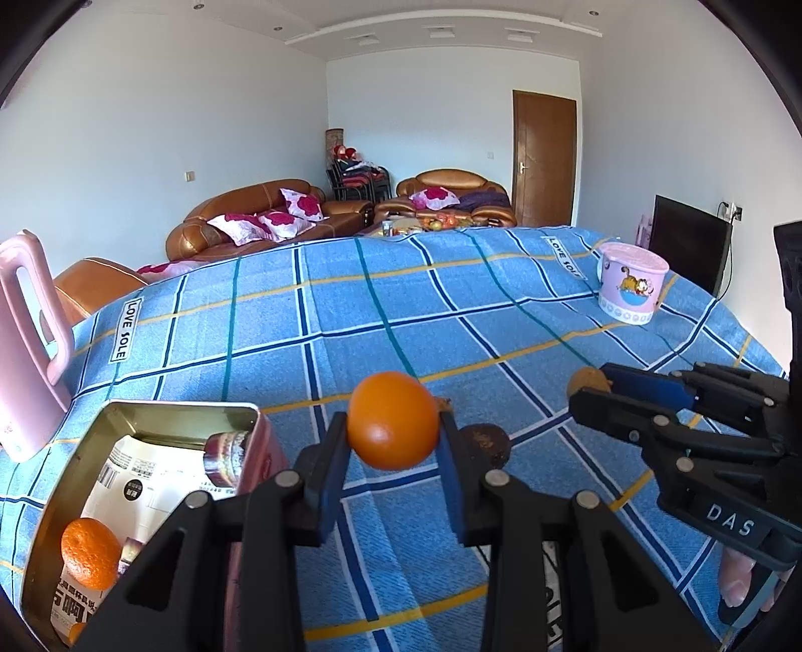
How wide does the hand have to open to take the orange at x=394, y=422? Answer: approximately 3.2 cm
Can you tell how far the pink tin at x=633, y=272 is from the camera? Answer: approximately 27.0 cm
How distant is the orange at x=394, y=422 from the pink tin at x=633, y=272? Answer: approximately 34.7 cm
